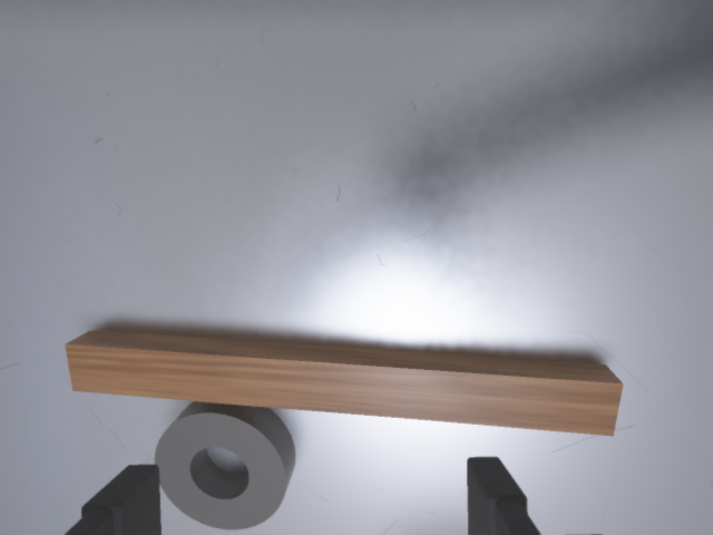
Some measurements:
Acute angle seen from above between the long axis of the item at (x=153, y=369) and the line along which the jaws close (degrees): 2
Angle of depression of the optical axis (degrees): 74
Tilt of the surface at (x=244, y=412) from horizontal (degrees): 90
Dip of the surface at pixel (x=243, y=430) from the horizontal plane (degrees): 0
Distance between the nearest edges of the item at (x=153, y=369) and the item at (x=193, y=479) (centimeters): 0.5
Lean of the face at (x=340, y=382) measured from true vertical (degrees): 90
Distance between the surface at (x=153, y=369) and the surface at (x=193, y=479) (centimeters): 6.4
